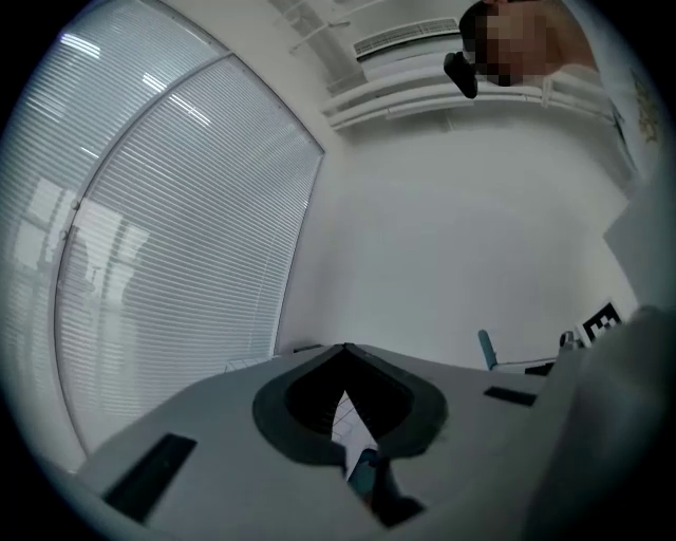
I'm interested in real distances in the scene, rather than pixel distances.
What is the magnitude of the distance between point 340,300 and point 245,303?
577mm

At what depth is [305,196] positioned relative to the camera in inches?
41.63

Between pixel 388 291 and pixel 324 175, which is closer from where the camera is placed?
pixel 388 291

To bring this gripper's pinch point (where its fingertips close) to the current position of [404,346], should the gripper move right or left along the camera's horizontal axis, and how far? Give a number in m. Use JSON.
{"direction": "right", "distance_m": 0.342}

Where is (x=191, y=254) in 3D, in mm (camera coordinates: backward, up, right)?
(-520, 63, -612)

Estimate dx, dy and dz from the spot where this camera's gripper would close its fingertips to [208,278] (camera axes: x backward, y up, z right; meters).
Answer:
(-0.476, 0.013, -0.583)

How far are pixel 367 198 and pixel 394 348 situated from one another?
1064mm

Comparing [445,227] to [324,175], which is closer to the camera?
[445,227]

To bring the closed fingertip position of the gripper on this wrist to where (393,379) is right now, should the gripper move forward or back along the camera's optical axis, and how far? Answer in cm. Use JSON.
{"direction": "back", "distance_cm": 4.7}

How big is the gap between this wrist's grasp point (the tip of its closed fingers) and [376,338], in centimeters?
85.4

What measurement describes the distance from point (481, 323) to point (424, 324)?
11.84 inches

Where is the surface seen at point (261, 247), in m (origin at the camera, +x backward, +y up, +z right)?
(-0.810, 0.117, -0.423)

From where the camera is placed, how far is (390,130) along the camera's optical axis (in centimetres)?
127.9

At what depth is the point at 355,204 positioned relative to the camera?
1212 millimetres

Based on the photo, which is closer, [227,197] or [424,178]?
[227,197]

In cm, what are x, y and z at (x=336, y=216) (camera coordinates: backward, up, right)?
(-127.2, 43.9, -2.5)

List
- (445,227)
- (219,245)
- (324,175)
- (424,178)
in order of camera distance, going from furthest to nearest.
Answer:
(324,175) > (424,178) > (445,227) > (219,245)

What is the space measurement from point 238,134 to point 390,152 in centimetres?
119.3

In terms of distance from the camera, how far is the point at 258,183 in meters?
0.76

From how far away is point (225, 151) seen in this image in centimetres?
57.2

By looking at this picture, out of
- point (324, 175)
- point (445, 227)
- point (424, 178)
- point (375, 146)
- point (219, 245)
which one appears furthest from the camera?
point (375, 146)

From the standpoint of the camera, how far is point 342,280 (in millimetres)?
1079

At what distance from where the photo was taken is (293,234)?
38.92 inches

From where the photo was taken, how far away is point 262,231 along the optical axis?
0.81 meters

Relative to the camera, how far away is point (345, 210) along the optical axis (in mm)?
1240

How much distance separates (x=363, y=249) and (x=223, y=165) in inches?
37.07

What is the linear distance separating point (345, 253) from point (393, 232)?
0.35 metres
